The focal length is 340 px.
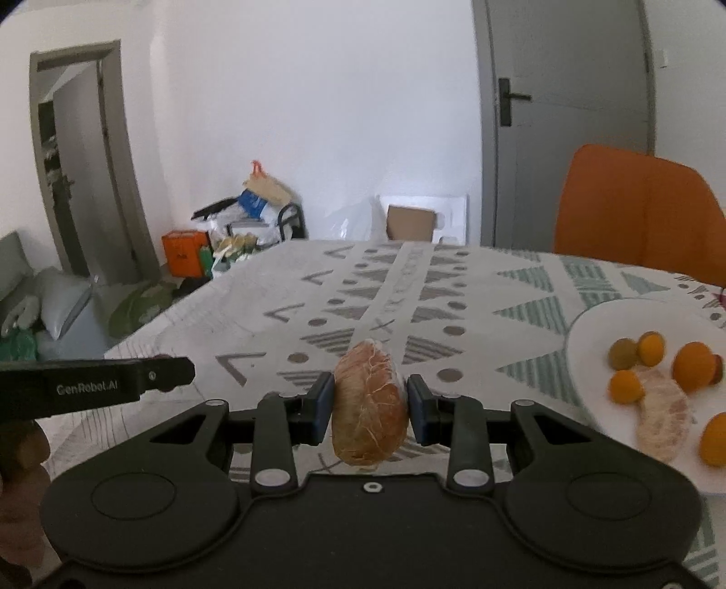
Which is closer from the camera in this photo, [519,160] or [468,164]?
[519,160]

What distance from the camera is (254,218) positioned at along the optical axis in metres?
1.79

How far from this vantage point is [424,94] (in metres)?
1.41

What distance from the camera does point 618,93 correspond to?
103.9 cm

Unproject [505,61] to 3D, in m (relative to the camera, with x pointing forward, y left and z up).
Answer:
(1.182, -0.602, 1.089)

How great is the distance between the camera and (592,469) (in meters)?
0.05

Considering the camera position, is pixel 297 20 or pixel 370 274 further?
pixel 297 20

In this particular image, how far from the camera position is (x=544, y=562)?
0.03 meters

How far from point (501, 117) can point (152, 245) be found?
2.62m

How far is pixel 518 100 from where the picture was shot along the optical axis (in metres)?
1.26

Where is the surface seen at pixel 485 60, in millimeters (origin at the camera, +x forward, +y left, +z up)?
(1210, -512, 1099)

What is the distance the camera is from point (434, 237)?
1.70 metres

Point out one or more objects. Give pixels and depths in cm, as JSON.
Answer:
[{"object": "peeled segment", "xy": [369, 403], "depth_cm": 12.0}]

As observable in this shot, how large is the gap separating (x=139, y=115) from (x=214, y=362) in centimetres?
270.9

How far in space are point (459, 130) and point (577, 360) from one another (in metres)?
1.52

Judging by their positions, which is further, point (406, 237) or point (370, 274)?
point (406, 237)

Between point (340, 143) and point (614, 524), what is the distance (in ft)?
6.11

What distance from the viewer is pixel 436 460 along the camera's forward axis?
18.9 centimetres
